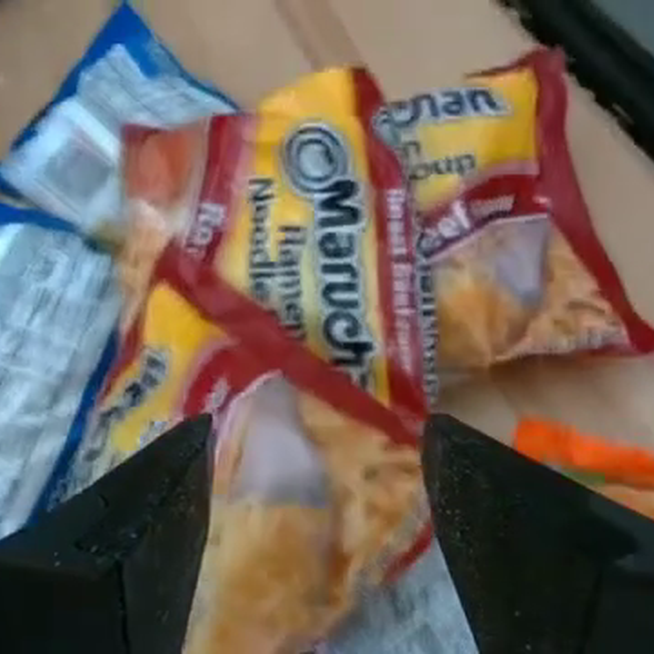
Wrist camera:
What move do the gripper fingers need, in their own frame, to reach the red packet at (302, 491)? Answer in a sentence.
Move the gripper 0.1 cm to the left, 2.3 cm down and 1.5 cm forward.
